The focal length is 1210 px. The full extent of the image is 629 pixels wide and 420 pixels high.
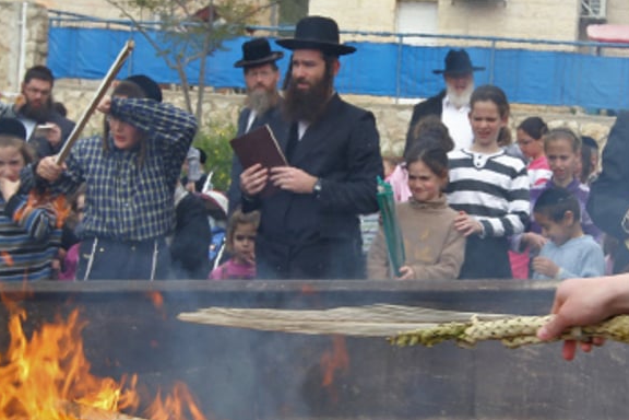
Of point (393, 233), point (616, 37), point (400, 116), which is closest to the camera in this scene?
point (393, 233)

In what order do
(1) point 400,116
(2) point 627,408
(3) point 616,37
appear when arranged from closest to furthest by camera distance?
(2) point 627,408 < (1) point 400,116 < (3) point 616,37

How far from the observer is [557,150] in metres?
7.80

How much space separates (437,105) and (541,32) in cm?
1617

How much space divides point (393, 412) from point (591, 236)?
299 cm

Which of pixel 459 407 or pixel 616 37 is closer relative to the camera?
pixel 459 407

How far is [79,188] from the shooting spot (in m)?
6.77

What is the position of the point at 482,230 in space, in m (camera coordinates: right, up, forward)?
(0.89, -0.11, 6.36)

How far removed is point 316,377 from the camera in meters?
4.55

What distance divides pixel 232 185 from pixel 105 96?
935mm

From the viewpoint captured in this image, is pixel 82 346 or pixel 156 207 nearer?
pixel 82 346

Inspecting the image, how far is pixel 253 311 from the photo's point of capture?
316cm

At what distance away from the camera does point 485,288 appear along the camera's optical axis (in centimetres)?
445

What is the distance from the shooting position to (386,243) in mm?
6242

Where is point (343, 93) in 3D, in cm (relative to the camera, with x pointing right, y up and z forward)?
(51, 203, 2122)

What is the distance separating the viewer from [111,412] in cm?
324

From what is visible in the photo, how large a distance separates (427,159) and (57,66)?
17.8 m

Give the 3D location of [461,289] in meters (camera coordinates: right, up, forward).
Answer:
(0.55, -0.29, 4.47)

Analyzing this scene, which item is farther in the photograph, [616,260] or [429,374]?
[616,260]

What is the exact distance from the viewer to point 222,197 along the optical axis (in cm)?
1065

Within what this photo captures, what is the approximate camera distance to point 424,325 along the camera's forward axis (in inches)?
108

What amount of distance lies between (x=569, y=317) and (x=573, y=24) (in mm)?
22742

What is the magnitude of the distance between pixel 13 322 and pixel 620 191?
309cm
